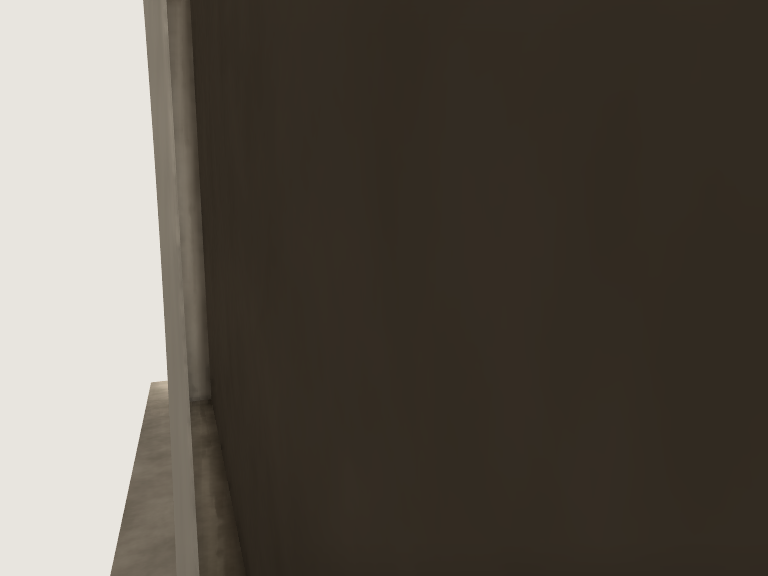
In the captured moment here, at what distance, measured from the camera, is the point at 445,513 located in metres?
0.283

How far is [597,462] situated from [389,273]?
19.3 centimetres

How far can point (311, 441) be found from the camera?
59.0 centimetres

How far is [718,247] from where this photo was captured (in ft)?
0.430

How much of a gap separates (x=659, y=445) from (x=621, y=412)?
0.015 m

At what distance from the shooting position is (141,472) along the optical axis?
221.2 cm

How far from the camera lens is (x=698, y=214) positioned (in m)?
0.136

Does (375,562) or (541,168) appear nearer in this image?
(541,168)

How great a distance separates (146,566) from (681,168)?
1873 millimetres

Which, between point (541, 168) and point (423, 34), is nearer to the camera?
point (541, 168)

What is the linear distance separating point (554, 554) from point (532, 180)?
0.147m

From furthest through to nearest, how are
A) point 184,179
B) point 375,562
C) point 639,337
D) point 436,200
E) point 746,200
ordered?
point 184,179, point 375,562, point 436,200, point 639,337, point 746,200

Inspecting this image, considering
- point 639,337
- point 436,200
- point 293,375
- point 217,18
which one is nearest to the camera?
point 639,337

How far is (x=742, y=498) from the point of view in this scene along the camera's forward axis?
0.129 m

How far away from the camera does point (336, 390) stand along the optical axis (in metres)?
0.478

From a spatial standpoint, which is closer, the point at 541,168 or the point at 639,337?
the point at 639,337

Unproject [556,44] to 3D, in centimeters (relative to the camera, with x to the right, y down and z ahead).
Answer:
(6.2, -8.8, 18.2)

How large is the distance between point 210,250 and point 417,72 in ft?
7.425

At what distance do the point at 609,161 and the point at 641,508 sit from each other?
110 mm

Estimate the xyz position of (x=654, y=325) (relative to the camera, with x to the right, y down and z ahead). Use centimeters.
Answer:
(8.0, 1.1, 15.0)

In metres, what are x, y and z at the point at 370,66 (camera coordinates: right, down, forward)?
(-0.009, -0.154, 0.352)

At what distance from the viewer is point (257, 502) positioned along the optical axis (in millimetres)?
1137

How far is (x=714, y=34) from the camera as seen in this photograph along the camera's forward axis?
0.129m
